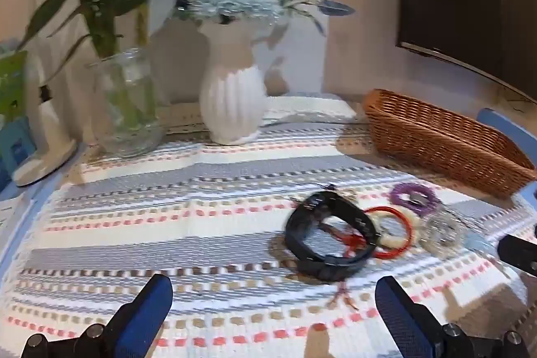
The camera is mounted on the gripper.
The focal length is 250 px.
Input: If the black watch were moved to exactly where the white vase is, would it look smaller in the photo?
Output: Yes
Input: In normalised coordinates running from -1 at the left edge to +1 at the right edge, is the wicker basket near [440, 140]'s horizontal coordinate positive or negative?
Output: Positive
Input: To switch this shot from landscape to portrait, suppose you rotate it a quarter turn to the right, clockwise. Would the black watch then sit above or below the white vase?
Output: Below
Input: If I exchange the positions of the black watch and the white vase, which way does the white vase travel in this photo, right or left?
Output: Right
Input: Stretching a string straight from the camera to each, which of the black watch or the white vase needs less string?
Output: The black watch
